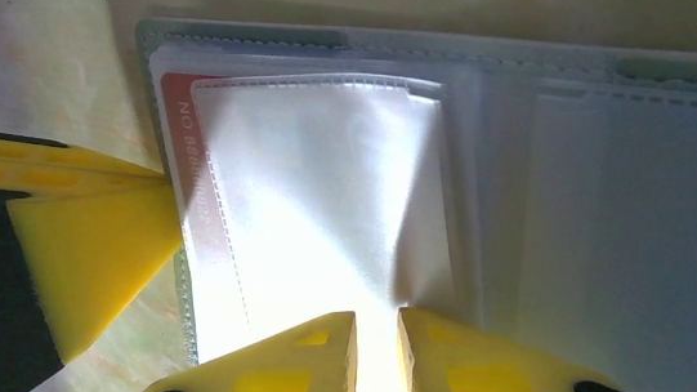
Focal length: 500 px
Operator: Identify whether the end effector should move up or down in the wrist image to point at the red credit card at pixel column 181, row 150.
A) up B) down
Robot: A
Operator: Relative to where the hand is now, is the red credit card at pixel column 181, row 150 left or right?
A) left B) right
Robot: A
Operator: If the end effector travels 1 centimeter straight along where it's pointed, does it stop short of the red credit card at pixel column 181, row 150?
A) Yes B) No
Robot: A
